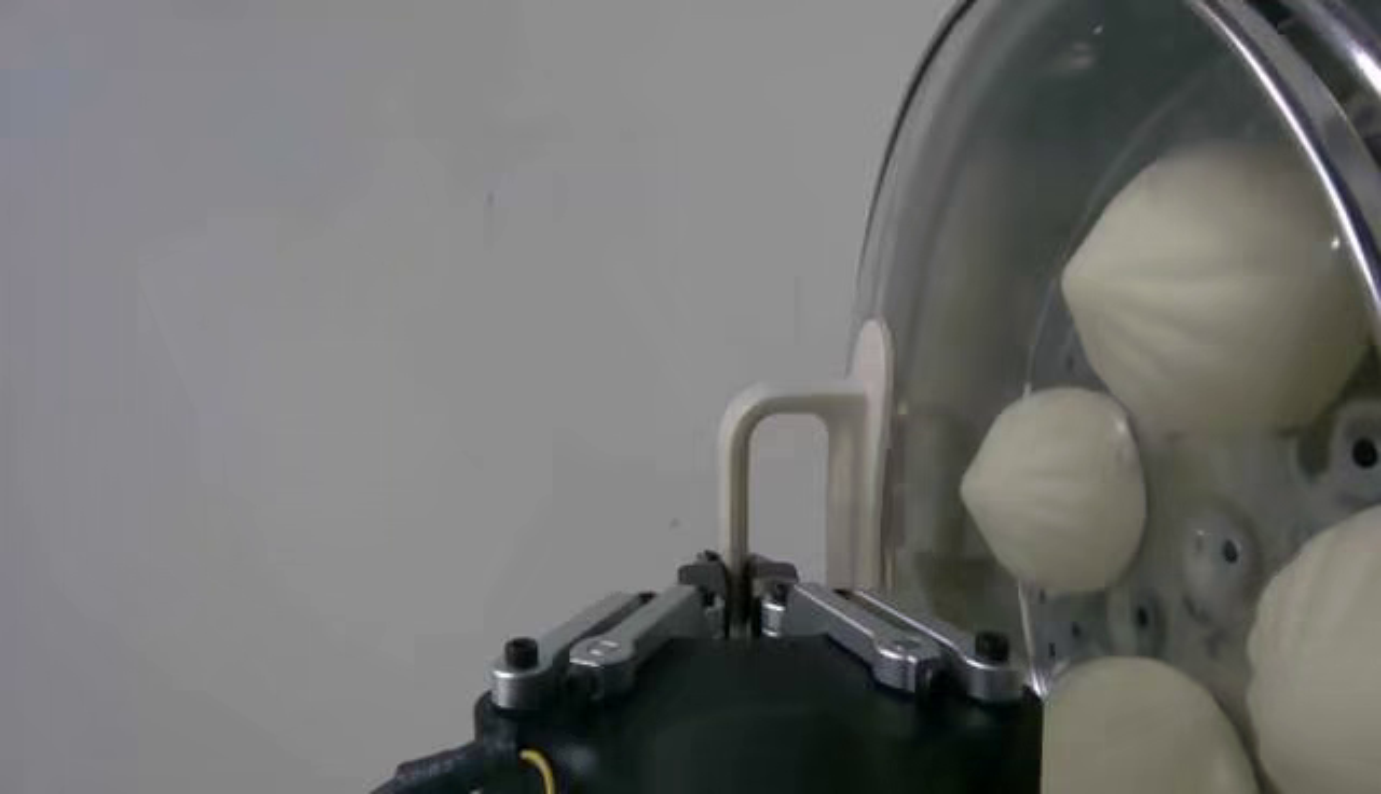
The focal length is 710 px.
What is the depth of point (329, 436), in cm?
51.3
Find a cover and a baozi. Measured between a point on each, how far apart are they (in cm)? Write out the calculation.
Cover: pixel (1123, 326), depth ~ 18.1 cm
Baozi: pixel (1220, 281), depth ~ 16.1 cm
Difference in the image plane ~ 1.3 cm
Depth difference = 18.1 - 16.1 = 2.0 cm
Straight-line distance = sqrt(difference in the image plane**2 + depth difference**2) = sqrt(1.3**2 + 2.0**2) = 2.4 cm
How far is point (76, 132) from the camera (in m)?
0.501
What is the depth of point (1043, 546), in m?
0.246
